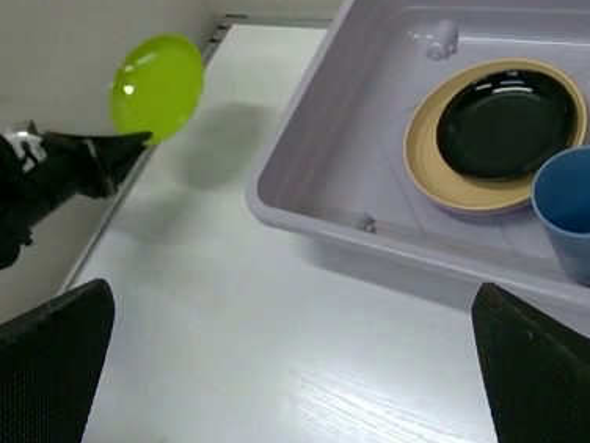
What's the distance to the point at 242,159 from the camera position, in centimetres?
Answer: About 86.8 cm from the camera.
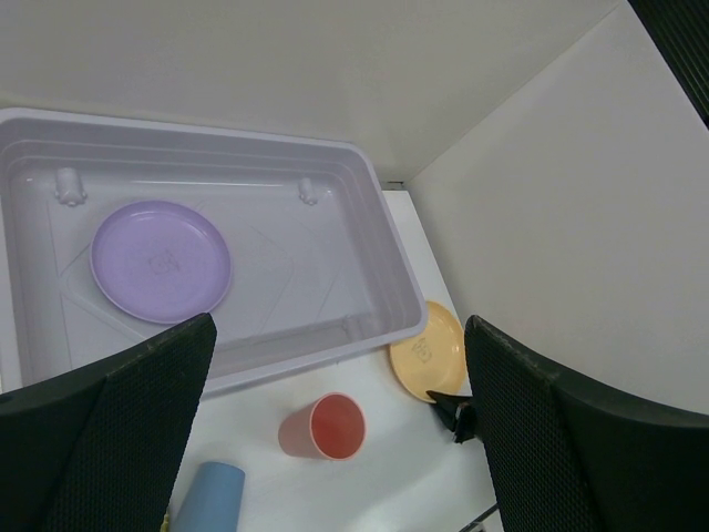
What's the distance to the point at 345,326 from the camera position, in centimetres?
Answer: About 80.2 cm from the camera.
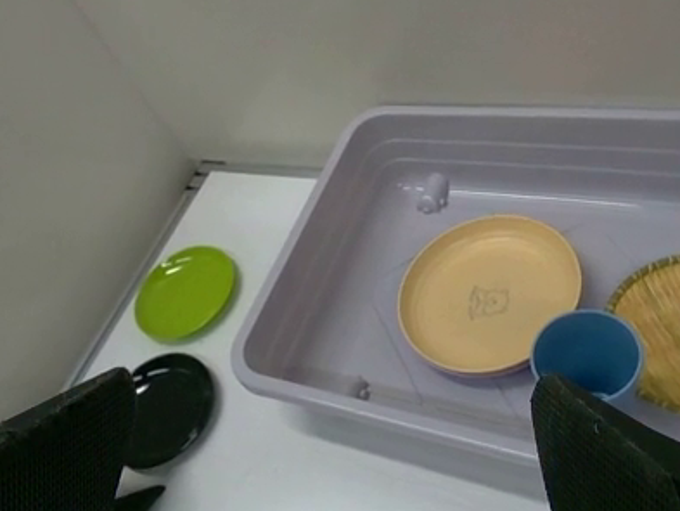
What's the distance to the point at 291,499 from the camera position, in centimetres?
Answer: About 69.8 cm from the camera.
